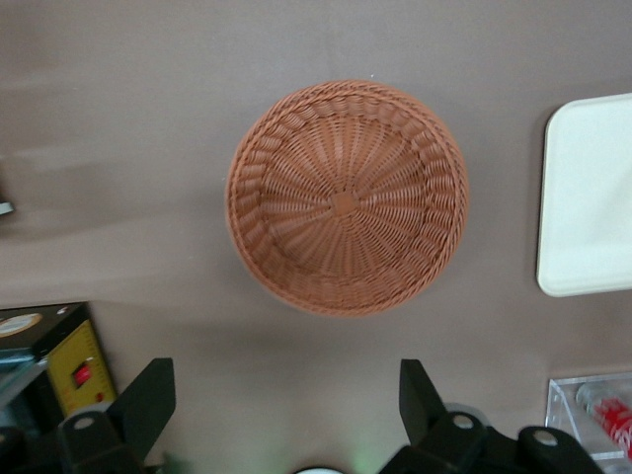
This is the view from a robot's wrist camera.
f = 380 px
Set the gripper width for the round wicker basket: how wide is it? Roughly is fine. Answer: Looks like 29 centimeters.
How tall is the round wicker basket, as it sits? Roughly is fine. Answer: I'd say 6 centimeters.
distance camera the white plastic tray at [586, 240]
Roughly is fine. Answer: Looks like 53 centimeters.
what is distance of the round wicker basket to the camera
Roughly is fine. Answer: That's 50 centimeters.
